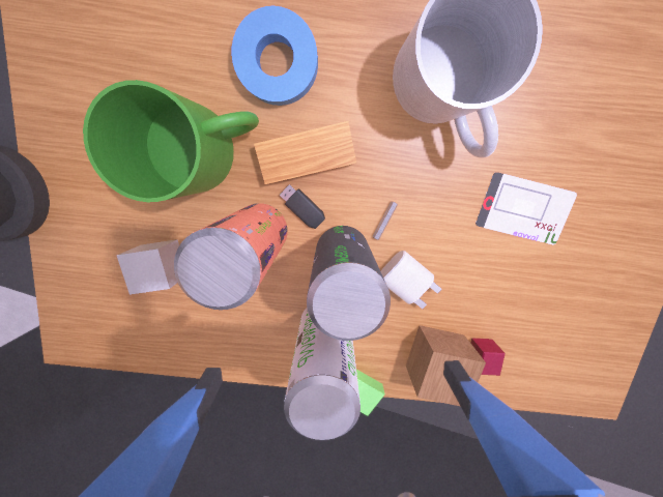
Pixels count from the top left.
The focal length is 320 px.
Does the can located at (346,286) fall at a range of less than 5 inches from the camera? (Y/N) N
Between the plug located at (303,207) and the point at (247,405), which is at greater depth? point at (247,405)
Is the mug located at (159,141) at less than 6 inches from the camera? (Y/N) N
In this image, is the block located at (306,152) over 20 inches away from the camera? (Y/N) N
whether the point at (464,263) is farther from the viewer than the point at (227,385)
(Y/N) N
